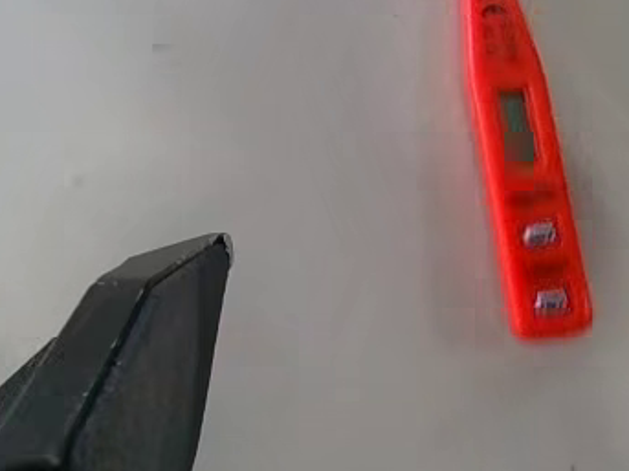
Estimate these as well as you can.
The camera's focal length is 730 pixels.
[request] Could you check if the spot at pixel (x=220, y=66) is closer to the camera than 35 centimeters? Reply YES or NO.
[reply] YES
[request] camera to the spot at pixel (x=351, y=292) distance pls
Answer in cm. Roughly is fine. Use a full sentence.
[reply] The distance between the lens and the spot at pixel (x=351, y=292) is 16 centimeters.
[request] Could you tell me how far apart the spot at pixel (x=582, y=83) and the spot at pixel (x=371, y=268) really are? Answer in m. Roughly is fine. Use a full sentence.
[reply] The segment joining the spot at pixel (x=582, y=83) and the spot at pixel (x=371, y=268) has a length of 0.06 meters.
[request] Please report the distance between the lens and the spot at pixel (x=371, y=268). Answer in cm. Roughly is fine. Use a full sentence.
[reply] Seen from the camera, the spot at pixel (x=371, y=268) lies at a depth of 16 centimeters.
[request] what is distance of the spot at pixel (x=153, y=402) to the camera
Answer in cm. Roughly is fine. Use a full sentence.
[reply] Seen from the camera, the spot at pixel (x=153, y=402) lies at a depth of 8 centimeters.
